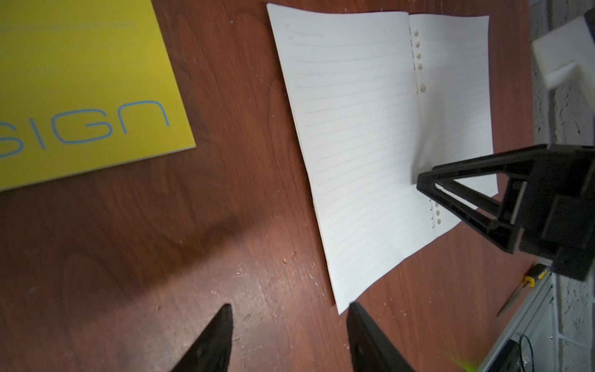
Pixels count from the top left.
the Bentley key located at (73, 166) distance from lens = Not in frame.
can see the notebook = Y.
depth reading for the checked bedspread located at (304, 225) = No checked bedspread visible.
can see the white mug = N.
